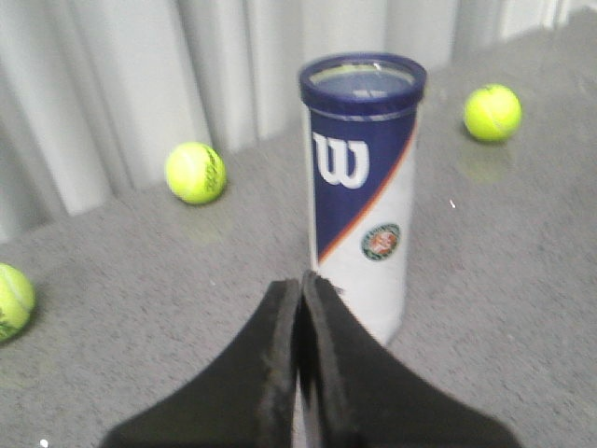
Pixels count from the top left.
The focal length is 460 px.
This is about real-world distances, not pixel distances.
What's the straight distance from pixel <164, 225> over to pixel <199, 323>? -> 15.2 centimetres
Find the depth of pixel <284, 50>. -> 60.5 centimetres
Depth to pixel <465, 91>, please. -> 72.0 centimetres
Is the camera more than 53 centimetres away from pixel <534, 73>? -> yes
